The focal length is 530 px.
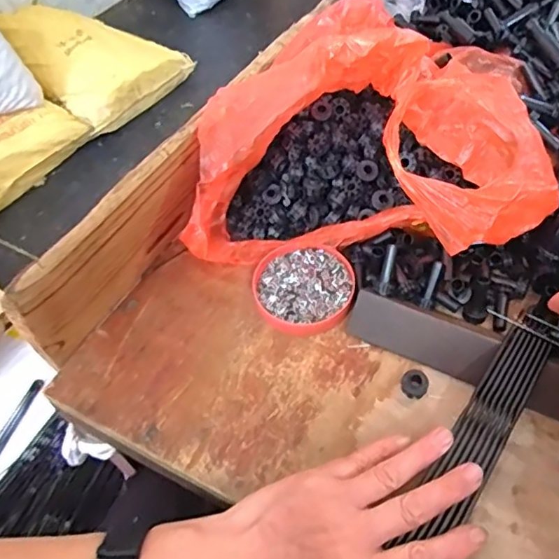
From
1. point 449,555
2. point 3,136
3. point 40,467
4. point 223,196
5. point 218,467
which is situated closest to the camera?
point 449,555

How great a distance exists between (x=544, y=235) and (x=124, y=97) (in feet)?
5.47

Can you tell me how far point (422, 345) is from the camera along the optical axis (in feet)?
1.29

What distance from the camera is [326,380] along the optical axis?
1.291 feet

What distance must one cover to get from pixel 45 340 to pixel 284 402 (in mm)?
173

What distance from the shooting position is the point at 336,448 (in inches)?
14.37

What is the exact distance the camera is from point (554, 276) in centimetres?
39.5

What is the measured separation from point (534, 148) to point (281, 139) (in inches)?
8.61

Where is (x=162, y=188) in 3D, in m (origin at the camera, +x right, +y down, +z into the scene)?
(-0.093, -0.076, 0.433)

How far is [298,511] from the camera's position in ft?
1.05

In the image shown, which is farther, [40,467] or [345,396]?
[40,467]

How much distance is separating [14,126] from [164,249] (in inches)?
58.23

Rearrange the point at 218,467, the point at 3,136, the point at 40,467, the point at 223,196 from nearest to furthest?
the point at 218,467 → the point at 223,196 → the point at 40,467 → the point at 3,136

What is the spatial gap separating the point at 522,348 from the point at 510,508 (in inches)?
4.02

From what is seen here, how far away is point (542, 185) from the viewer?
35.0cm

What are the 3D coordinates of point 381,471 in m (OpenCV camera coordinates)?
(0.064, 0.117, 0.331)

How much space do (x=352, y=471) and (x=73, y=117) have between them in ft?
5.67

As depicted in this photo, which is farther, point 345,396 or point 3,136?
point 3,136

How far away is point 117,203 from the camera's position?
39.7cm

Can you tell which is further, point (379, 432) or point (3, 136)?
point (3, 136)

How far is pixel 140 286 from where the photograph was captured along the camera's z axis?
17.91 inches

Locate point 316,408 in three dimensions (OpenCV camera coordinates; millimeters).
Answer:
(28, 89, 381)

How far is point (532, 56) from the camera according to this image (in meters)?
0.45
